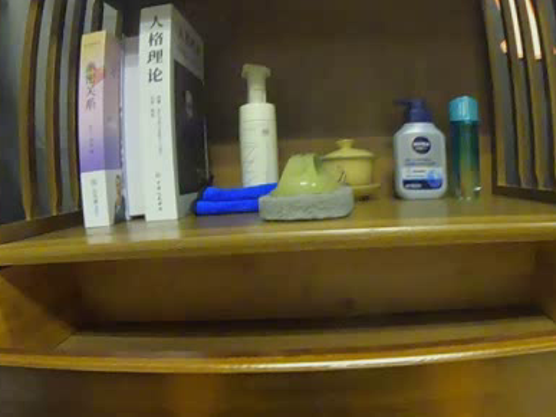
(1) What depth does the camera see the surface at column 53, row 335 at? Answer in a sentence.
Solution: The surface at column 53, row 335 is at a depth of 15.9 inches.
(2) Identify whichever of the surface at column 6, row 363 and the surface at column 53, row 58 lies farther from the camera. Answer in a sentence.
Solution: Between the surface at column 6, row 363 and the surface at column 53, row 58, the one lying at greater depth is the surface at column 53, row 58.
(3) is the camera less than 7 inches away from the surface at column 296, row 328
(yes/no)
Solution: no
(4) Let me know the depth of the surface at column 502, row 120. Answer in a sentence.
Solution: The distance between the camera and the surface at column 502, row 120 comes out to 22.8 inches.
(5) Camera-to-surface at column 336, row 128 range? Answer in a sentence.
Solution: The camera depth at the surface at column 336, row 128 is 25.1 inches.
